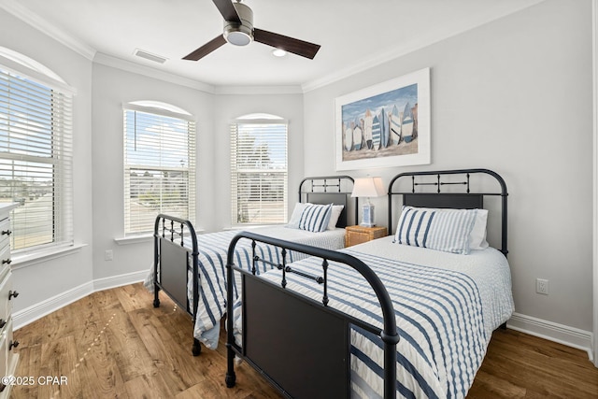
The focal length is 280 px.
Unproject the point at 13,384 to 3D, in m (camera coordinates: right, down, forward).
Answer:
(-1.70, 1.10, 1.69)

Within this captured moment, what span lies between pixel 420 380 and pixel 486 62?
278 centimetres

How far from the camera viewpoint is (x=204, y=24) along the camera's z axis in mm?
2684

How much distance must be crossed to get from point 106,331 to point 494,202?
3.57 m

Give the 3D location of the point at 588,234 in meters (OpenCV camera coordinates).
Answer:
(2.16, 0.26, 2.12)

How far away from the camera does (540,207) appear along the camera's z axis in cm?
231

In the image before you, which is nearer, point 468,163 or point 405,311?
point 405,311

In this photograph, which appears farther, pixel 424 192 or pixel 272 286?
pixel 424 192

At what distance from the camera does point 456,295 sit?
57.5 inches

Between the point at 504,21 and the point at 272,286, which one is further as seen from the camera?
the point at 504,21

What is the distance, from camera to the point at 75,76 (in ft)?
10.0

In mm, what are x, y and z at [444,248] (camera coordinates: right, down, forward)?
(1184, 396, 2305)

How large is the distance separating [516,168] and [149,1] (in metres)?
3.40

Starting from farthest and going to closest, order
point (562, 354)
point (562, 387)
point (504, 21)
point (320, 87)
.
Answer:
point (320, 87)
point (504, 21)
point (562, 354)
point (562, 387)

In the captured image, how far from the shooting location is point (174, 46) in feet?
10.2

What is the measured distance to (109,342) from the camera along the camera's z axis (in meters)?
2.22

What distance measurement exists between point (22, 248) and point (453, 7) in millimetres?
4456

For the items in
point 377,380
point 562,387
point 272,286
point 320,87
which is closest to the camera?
point 377,380

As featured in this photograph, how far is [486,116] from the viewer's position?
258cm

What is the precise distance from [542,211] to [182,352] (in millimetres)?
3028

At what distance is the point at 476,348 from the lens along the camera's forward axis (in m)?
1.42

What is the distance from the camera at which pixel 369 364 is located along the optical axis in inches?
42.3

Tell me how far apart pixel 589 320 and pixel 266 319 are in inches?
96.7
